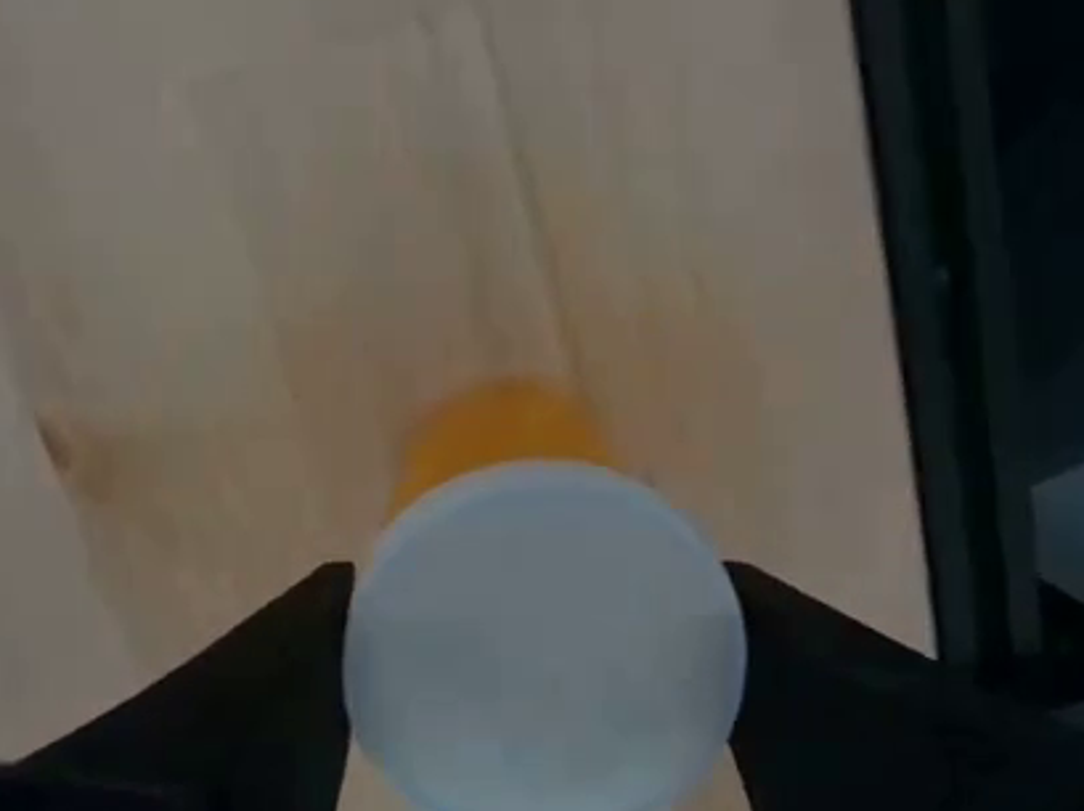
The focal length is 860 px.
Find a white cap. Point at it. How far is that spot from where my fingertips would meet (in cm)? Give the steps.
Where the fingertips would meet: at (544, 613), depth: about 11.0 cm
White cap: at (544, 626), depth: about 8.6 cm
Forward = object depth - fingertip depth = 8.6 - 11.0 = -2.4 cm
Right of the fingertips: about -0.2 cm
Down from the fingertips: about -0.3 cm
Total distance = sqrt(forward^2 + right^2 + down^2) = sqrt((-2.4)^2 + (-0.2)^2 + (-0.3)^2) = 2.4 cm
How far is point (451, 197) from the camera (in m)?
0.15
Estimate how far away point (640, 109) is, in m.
0.15
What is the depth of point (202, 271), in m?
0.15
